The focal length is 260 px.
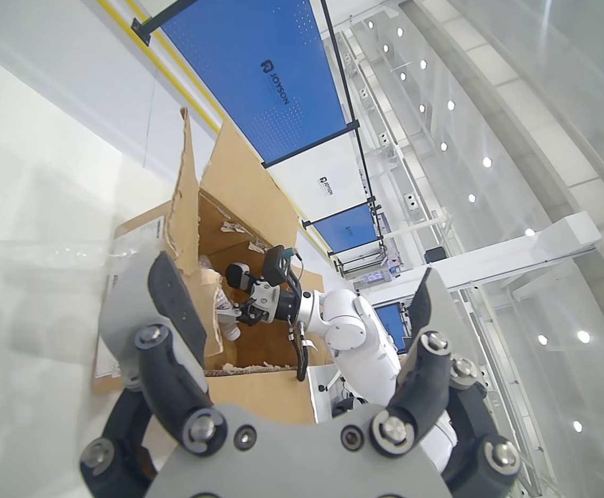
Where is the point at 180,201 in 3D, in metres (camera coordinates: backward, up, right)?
(-0.203, 0.038, -0.097)

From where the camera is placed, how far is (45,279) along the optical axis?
0.280 metres

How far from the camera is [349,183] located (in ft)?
10.727

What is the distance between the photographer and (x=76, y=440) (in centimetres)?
25.1

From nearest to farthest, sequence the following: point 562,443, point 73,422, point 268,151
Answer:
point 73,422 < point 268,151 < point 562,443

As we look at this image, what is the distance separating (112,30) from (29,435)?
198.8cm

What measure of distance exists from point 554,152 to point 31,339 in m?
8.230

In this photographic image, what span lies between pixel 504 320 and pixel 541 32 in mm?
6980

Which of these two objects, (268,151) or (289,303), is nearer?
(289,303)

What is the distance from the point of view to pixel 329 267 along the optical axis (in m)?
4.979

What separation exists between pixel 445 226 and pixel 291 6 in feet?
23.500

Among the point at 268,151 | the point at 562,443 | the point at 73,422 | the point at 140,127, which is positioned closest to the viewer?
the point at 73,422

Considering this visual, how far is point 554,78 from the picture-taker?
17.357 ft

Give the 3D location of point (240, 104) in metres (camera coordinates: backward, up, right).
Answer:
(-2.164, 1.222, -0.525)

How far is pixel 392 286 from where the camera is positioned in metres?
6.524

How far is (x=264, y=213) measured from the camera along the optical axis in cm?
49.2

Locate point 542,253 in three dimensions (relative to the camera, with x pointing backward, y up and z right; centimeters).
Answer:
(-557.6, -10.4, 548.6)

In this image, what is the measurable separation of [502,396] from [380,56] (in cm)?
1091.1

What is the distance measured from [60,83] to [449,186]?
867.8 centimetres

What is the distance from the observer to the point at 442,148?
7915 millimetres

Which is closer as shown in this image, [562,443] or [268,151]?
[268,151]

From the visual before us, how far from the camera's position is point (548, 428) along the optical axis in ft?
18.477

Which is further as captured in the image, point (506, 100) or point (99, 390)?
point (506, 100)
